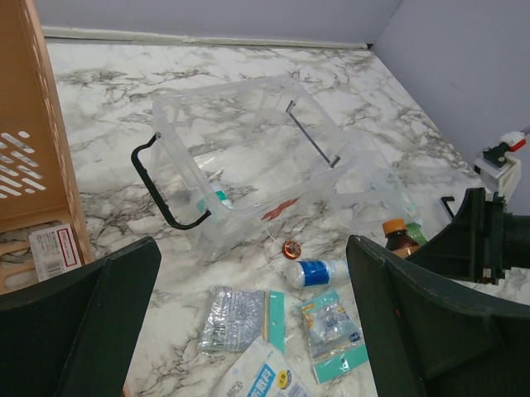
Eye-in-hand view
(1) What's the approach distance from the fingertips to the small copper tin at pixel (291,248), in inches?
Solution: Approx. 6.0 in.
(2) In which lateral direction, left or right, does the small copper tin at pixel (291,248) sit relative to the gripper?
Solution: Right.
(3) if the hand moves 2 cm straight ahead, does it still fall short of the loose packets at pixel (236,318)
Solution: Yep.
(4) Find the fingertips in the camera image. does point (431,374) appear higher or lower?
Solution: Lower.
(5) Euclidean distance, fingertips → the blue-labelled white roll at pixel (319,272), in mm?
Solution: Approx. 275 mm.
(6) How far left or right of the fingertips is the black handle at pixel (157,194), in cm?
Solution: Left: 10.2 cm.
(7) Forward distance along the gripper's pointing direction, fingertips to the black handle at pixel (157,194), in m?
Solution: Approx. 0.134 m.
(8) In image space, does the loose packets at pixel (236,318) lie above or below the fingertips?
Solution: Below.
